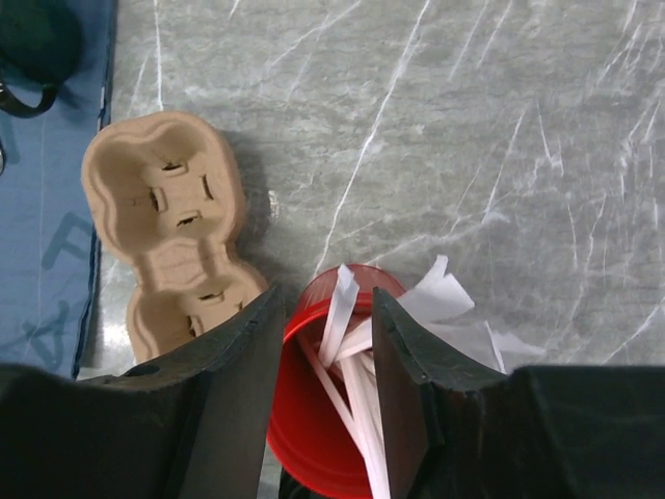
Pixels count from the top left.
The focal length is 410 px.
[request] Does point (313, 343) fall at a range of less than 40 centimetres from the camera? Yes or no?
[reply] yes
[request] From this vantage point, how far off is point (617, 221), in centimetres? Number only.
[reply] 35.1
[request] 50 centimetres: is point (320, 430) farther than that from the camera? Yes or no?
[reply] no
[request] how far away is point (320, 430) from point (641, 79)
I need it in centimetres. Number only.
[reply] 37.9
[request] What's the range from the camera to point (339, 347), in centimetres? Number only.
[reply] 23.7
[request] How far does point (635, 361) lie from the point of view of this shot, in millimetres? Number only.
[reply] 360
